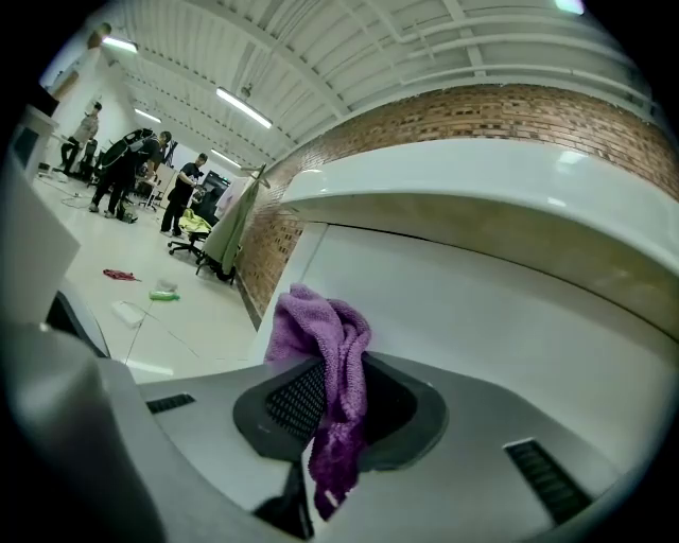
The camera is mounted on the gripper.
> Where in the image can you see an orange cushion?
not found
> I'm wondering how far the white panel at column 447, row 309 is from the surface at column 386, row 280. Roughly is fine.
4 cm
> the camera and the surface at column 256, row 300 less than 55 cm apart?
no
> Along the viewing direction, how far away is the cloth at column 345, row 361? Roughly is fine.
9 cm
